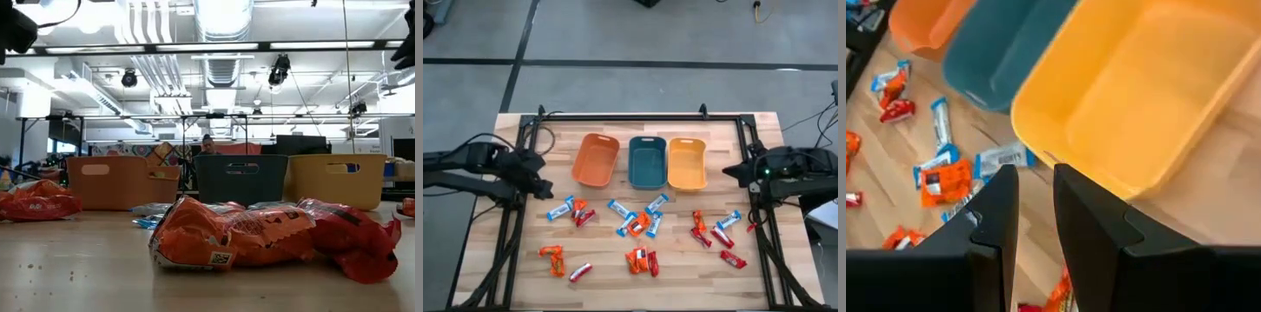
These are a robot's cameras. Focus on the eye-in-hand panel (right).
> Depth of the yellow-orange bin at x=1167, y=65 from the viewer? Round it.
31 centimetres
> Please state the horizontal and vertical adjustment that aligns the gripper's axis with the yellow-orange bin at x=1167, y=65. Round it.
right by 13 centimetres and up by 0 centimetres
